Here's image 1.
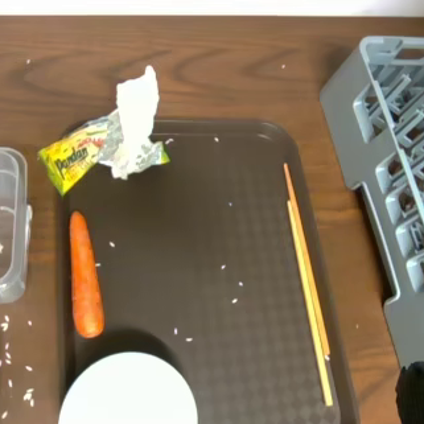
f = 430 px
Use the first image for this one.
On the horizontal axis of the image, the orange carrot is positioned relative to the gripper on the left.
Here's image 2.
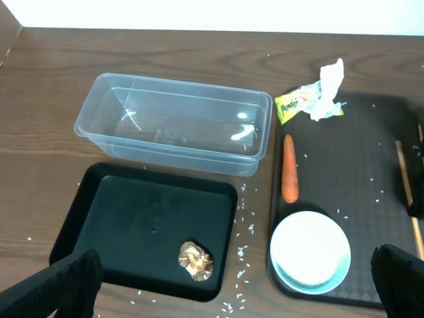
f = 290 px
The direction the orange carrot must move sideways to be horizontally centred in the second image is left.
